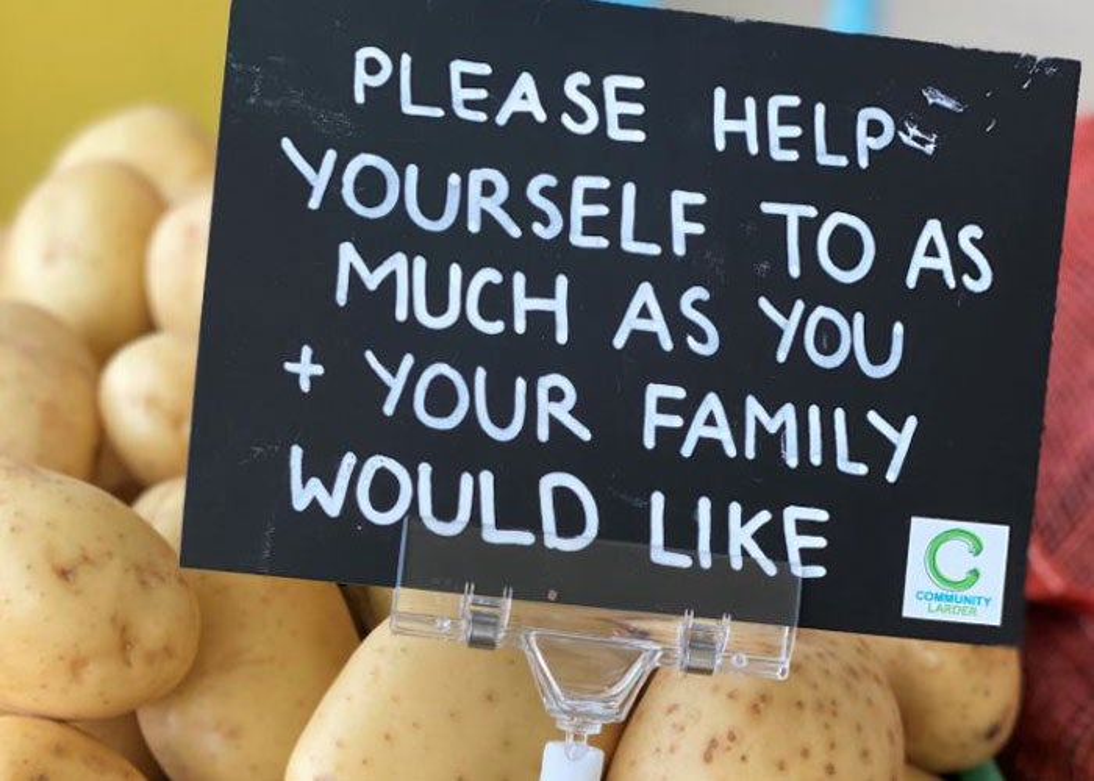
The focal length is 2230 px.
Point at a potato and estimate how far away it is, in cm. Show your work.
Location: (952, 698)
Edges: (871, 638), (1002, 745)
Size in the image = √((1002 − 871)² + (745 − 638)²) = 169 px
Actual size ≈ 5.0 cm
Distance = focal length × actual size / size in the image = 2230 × 5.0 / 169 = 66.0 cm
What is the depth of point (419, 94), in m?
0.564
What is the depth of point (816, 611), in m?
0.561
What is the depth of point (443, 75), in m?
0.564
